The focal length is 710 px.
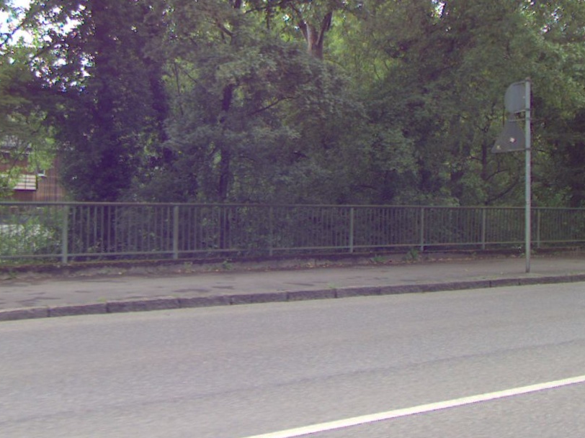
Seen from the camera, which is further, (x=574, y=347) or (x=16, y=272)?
(x=16, y=272)

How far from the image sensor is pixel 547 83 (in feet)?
51.4

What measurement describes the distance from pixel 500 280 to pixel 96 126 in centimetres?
964

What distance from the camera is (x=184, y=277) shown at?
10861 millimetres

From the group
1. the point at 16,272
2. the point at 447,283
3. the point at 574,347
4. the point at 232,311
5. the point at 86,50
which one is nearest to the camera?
the point at 574,347

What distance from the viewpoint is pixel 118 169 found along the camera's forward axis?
57.2ft

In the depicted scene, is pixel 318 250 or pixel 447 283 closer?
pixel 447 283

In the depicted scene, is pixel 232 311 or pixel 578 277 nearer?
pixel 232 311

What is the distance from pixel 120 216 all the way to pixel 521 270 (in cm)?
792

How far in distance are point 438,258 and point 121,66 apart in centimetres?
848

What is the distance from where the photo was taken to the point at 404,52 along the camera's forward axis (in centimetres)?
1730

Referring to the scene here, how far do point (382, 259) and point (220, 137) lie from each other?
177 inches

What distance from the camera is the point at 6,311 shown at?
306 inches

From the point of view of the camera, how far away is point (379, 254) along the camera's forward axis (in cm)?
1575

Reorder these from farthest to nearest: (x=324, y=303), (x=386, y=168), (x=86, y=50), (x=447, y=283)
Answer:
1. (x=386, y=168)
2. (x=86, y=50)
3. (x=447, y=283)
4. (x=324, y=303)

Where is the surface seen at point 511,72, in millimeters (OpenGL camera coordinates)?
(4526, 2988, -15816)

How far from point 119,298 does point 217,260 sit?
4.49m

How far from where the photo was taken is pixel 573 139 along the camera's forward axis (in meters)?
22.8

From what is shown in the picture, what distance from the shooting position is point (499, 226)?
18.7 m

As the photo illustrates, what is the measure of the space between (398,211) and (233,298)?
7.47 m

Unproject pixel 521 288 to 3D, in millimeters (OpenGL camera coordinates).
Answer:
(3677, -1093, -12449)

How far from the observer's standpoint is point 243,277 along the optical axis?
11.0 meters

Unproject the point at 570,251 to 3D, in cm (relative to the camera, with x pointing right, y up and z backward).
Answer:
(679, -75, -1905)
